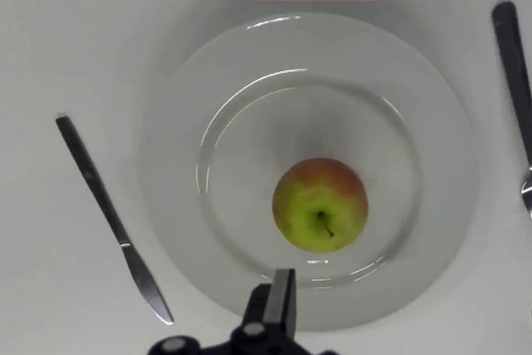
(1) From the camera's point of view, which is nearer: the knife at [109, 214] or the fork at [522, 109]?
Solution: The fork
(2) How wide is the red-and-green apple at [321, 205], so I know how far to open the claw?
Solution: 0.065 metres
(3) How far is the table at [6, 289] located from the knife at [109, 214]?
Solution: 0.138 metres
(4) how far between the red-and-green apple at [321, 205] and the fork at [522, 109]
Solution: 0.168 metres
